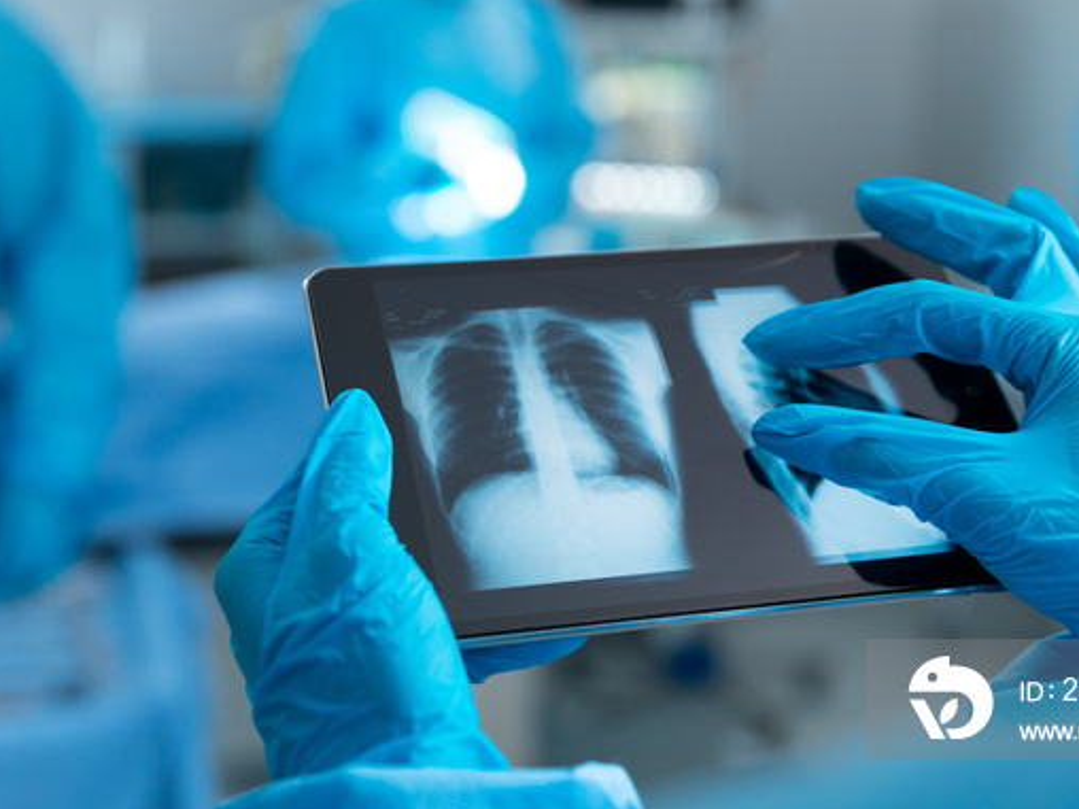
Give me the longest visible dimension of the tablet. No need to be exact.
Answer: around 23 centimeters
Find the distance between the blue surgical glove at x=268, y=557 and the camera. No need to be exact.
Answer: around 59 centimeters
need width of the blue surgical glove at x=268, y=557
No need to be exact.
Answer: around 9 centimeters
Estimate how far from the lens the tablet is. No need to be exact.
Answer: around 64 centimeters
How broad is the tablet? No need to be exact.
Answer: around 13 centimeters
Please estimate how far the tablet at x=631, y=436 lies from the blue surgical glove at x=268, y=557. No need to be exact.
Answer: around 13 centimeters
